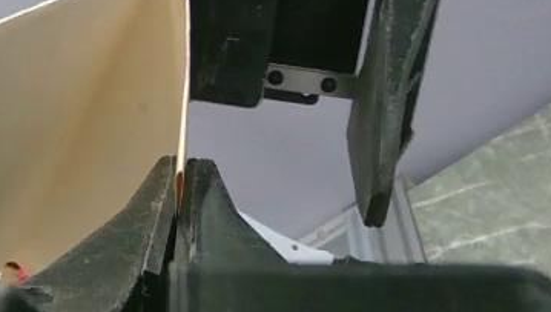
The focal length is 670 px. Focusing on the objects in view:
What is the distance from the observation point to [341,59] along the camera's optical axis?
246 millimetres

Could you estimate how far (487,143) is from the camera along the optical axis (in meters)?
0.84

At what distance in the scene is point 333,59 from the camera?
246mm

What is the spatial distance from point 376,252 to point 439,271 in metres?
0.81

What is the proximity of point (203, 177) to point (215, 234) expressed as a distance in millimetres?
31

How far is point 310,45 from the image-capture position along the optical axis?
0.801ft

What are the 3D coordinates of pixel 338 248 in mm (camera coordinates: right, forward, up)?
(78, 885, -116)

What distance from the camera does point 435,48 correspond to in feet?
2.59

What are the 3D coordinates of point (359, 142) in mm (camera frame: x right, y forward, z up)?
(25, 207, 5)

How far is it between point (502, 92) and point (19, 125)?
734 mm

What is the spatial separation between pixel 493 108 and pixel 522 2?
13.5 cm

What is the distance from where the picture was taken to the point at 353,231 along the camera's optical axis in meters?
0.88

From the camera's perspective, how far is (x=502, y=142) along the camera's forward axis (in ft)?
2.68

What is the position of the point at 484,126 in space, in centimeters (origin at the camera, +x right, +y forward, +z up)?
(25.4, 84.6, 3.8)

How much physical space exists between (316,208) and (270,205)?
0.205ft

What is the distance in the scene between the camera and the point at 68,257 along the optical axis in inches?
3.53

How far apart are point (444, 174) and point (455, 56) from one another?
14.7 cm

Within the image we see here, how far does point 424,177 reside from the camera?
2.894 feet
